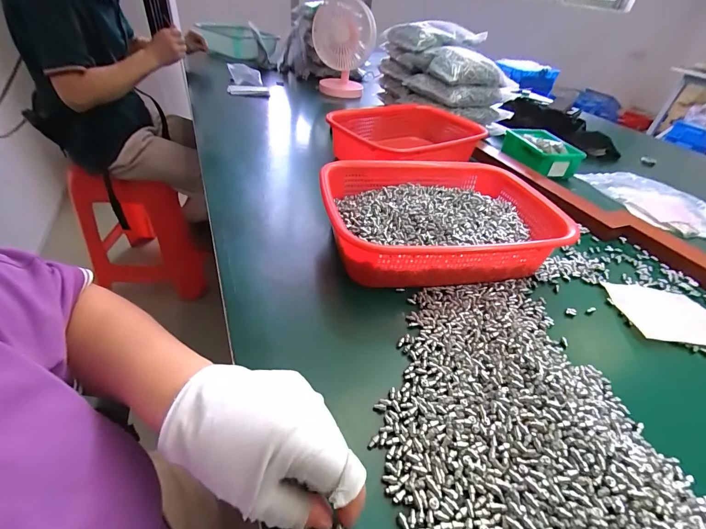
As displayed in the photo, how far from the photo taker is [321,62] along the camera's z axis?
1.03 m

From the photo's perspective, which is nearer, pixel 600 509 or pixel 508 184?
pixel 600 509

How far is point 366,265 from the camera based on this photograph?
1.121 ft

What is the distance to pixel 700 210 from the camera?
1.922 feet

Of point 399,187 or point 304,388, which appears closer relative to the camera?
point 304,388

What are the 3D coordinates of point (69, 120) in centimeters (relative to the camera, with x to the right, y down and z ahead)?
(-79.0, -40.1, 92.8)

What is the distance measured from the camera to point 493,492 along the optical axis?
22.3 cm

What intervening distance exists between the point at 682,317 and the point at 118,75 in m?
1.18

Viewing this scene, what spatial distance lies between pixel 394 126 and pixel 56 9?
73.7 cm

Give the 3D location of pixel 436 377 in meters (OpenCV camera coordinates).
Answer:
(0.073, 0.098, 0.290)

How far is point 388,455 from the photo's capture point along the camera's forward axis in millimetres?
238

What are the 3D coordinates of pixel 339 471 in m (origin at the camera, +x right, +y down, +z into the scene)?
(-0.007, 0.111, 0.178)

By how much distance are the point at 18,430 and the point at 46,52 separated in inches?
35.45

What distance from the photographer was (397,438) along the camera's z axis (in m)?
0.25

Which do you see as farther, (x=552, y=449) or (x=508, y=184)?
(x=508, y=184)

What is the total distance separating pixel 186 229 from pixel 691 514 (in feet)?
4.40

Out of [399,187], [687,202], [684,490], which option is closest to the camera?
[684,490]

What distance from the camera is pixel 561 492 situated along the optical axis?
221 mm

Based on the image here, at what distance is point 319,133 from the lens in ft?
3.66

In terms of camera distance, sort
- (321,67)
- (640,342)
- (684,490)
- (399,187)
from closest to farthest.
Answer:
(684,490), (640,342), (399,187), (321,67)

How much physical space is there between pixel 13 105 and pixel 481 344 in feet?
4.20

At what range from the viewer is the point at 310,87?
1057 mm

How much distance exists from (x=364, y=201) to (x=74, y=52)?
794mm
